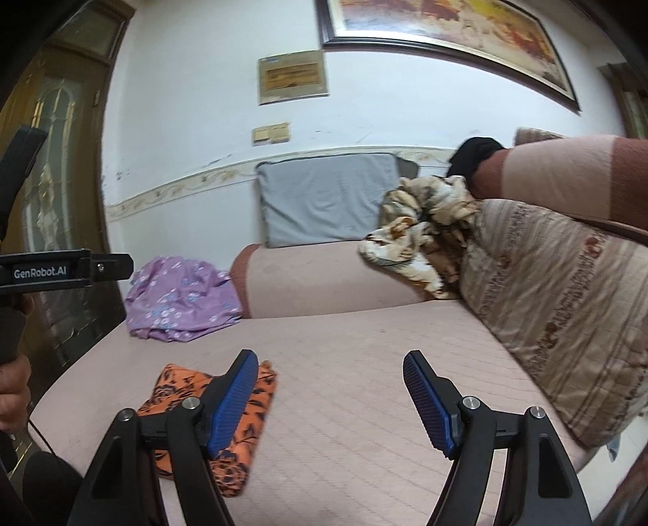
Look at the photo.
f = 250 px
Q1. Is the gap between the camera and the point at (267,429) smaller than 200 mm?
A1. No.

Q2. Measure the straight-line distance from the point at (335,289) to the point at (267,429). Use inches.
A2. About 21.6 in.

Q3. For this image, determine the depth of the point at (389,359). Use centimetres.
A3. About 56.6 cm.

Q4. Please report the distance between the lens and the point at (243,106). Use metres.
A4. About 0.920 m.

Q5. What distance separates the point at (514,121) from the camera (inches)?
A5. About 35.2 in.

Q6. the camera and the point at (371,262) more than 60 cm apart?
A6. Yes.

